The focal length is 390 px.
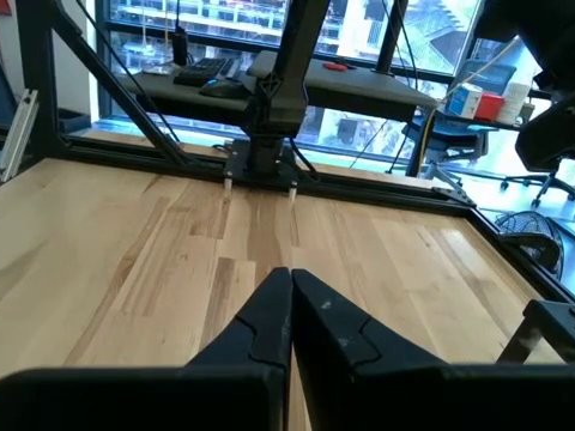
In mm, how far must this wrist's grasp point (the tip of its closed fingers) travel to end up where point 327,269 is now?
368

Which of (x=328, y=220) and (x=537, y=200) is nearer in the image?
(x=328, y=220)

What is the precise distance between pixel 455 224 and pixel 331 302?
64.5cm

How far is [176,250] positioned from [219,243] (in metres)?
0.056

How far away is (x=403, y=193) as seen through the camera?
738 mm

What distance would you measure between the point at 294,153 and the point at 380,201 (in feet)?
0.590

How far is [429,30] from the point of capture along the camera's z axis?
3356 mm

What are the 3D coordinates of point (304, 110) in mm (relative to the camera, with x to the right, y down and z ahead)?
(25, -156, 583)

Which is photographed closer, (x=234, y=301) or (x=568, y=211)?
(x=234, y=301)

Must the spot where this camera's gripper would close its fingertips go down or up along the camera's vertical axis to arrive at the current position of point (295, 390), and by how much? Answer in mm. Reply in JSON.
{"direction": "down", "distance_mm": 119}

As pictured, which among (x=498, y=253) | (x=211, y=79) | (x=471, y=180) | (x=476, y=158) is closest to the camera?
(x=498, y=253)

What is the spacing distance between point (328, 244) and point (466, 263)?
193 mm

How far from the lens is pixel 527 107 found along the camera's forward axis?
2.335 meters

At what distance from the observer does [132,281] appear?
38.4 centimetres

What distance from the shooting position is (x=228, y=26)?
3.301m

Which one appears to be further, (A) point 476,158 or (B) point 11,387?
(A) point 476,158

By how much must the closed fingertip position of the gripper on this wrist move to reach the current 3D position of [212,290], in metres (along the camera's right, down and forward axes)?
(-0.080, 0.059, 0.288)

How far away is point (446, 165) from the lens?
361.3 centimetres

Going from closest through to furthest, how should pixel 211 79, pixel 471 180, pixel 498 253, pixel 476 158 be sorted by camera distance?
pixel 498 253 → pixel 211 79 → pixel 476 158 → pixel 471 180

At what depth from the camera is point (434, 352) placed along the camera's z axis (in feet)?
1.243

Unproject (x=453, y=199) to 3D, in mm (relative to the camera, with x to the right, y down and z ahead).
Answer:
(303, -30, 737)

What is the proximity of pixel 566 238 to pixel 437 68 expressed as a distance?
1.724m

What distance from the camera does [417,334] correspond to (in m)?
0.397

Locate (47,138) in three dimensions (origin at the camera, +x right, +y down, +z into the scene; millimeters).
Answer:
(-390, -125, 598)

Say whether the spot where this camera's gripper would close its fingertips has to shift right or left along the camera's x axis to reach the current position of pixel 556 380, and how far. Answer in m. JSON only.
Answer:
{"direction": "right", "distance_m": 0.022}

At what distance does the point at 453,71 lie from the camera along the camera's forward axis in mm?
3489

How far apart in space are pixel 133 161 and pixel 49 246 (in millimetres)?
255
